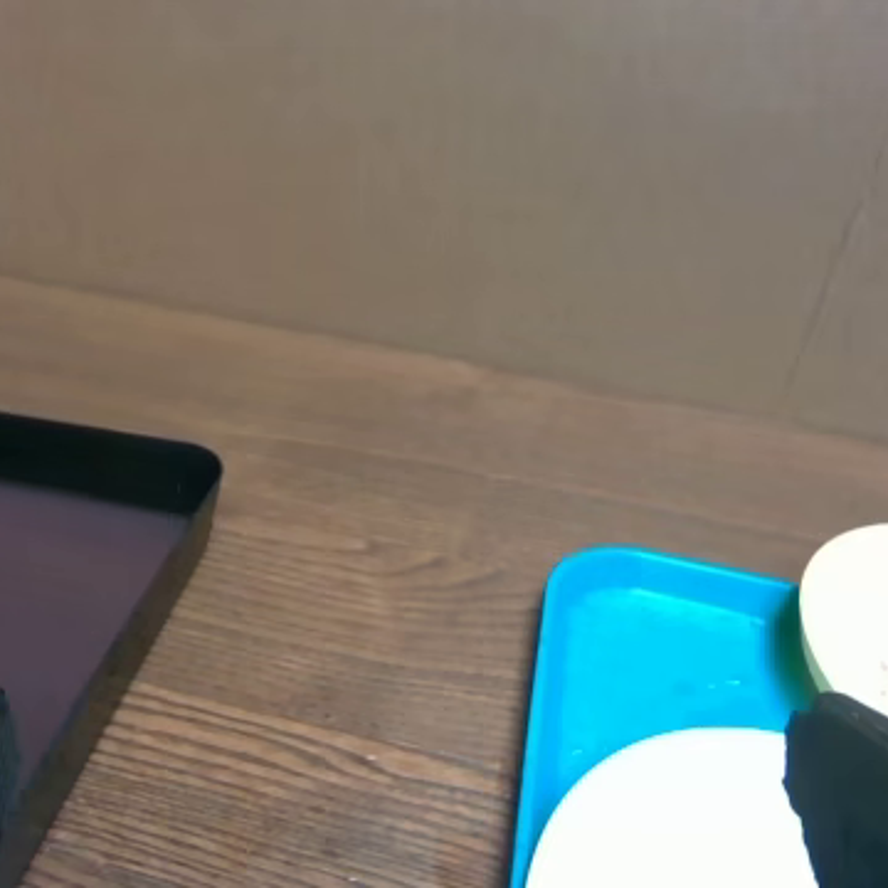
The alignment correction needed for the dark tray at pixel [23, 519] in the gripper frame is 7.3 in to the left and 5.1 in down.
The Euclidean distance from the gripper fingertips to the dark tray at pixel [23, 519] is 13.5 in.
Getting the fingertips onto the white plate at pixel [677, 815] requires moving 3.8 in to the right, 6.6 in down and 4.9 in forward.
